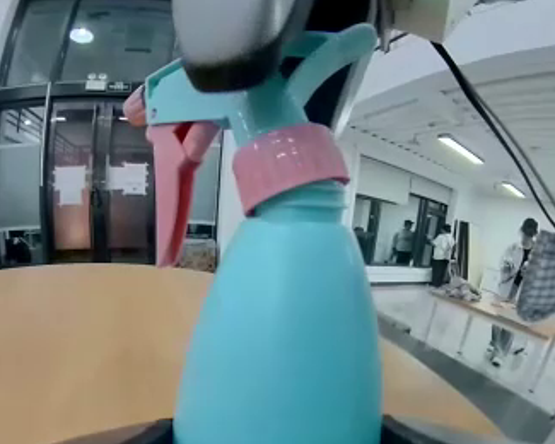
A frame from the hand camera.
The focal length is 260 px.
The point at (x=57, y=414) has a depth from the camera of 11.2 centimetres.
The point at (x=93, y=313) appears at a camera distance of 29.3 centimetres.
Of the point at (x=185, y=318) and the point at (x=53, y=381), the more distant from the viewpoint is the point at (x=185, y=318).
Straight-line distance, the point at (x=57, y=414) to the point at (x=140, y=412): 6.4 centimetres.
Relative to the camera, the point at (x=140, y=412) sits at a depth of 13.4 centimetres.
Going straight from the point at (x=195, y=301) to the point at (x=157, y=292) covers 8.0 centimetres.
